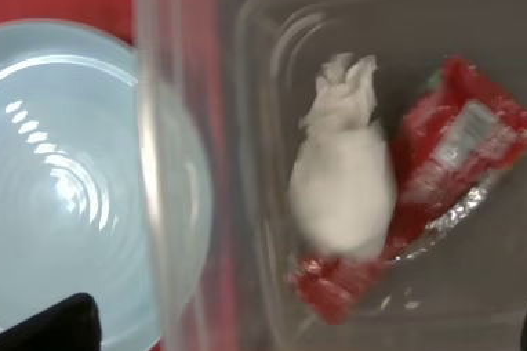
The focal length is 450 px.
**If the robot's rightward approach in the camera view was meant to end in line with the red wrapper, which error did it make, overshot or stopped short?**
stopped short

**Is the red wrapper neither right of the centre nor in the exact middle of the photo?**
no

